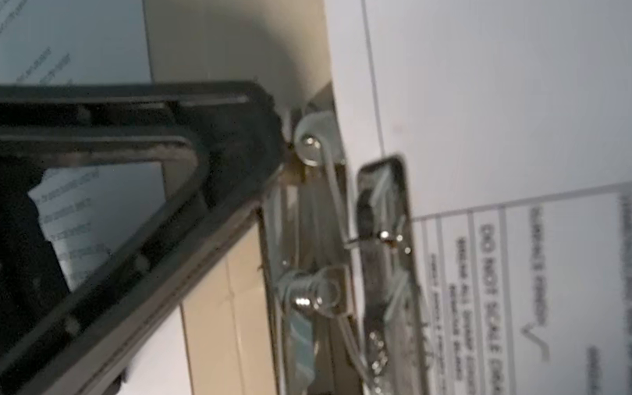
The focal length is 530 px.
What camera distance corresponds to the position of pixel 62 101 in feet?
0.29

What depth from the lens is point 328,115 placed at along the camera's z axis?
0.08 meters

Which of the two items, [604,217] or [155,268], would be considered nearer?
[604,217]

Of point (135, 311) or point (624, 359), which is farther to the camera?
point (135, 311)

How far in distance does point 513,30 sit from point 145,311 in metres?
0.06

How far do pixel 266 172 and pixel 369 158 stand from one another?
0.056 feet

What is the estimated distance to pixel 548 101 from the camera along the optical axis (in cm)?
5.7

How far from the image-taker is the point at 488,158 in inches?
2.45

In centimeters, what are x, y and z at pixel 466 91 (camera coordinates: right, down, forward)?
(1.7, -1.1, 6.3)

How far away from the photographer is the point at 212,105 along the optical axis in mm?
87

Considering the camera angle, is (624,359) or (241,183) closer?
(624,359)

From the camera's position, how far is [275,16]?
0.09 meters

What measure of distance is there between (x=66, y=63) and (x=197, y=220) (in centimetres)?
7.5

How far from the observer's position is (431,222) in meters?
0.07

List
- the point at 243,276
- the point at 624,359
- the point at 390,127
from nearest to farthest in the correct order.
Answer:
the point at 624,359 → the point at 390,127 → the point at 243,276

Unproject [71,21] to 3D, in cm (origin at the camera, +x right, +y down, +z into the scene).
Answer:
(-6.0, -3.9, 13.8)

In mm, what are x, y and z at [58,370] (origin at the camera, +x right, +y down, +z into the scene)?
(-40, 25, 79)

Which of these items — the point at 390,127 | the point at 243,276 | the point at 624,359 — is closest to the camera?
the point at 624,359

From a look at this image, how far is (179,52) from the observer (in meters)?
0.11

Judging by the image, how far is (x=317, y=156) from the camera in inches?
3.12

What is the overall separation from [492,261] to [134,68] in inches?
3.46
